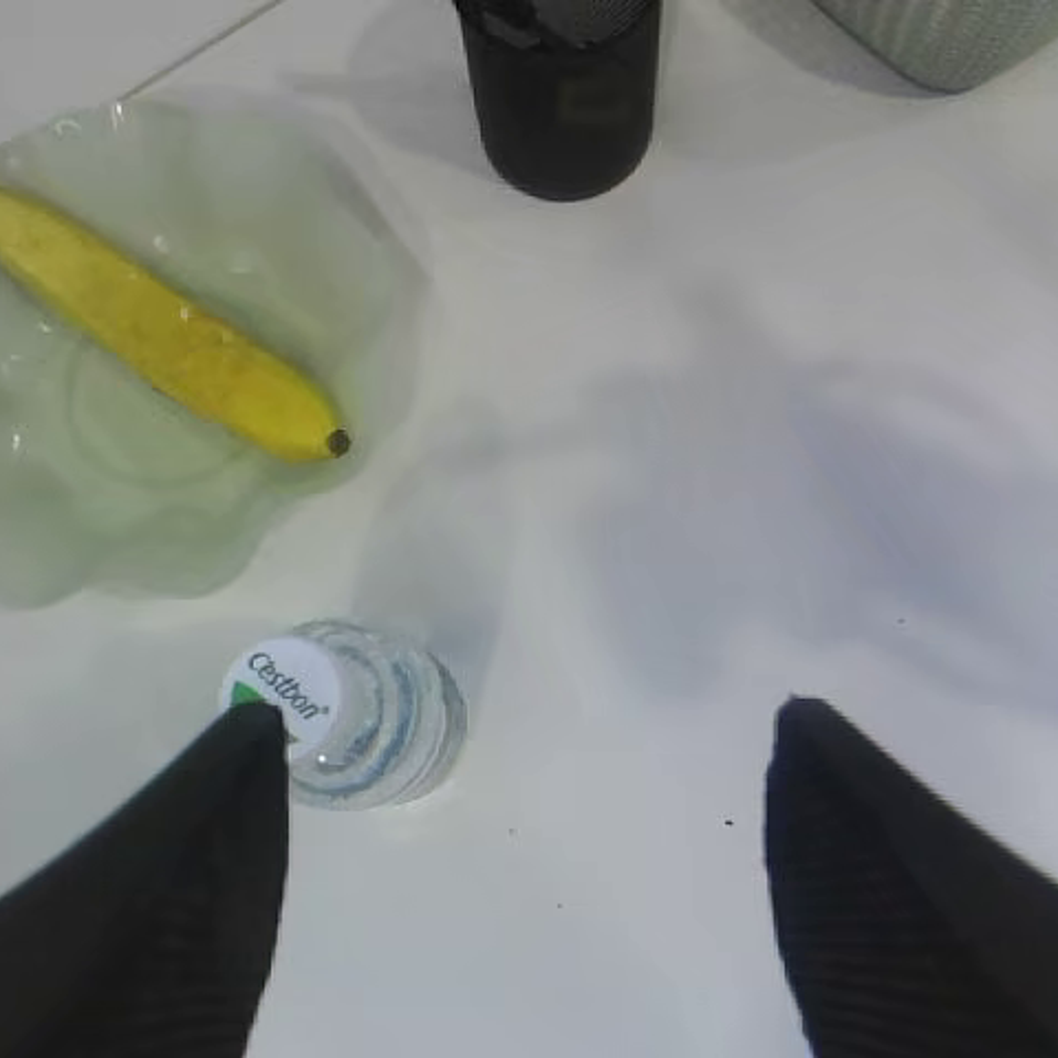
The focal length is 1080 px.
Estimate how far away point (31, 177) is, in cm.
45.3
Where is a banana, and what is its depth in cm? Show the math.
Position in the image: (228, 380)
Edges: (102, 344), (149, 274)
Span in the image = sqrt((149 - 102)**2 + (344 - 274)**2) = 84 px
True span ~ 3.5 cm
Distance = focal length * true span / span in the image = 1080 * 3.5 / 84 = 45.0 cm
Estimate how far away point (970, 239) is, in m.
0.463
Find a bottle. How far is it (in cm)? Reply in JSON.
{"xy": [375, 710], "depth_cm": 29.2}
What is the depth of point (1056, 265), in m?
0.458
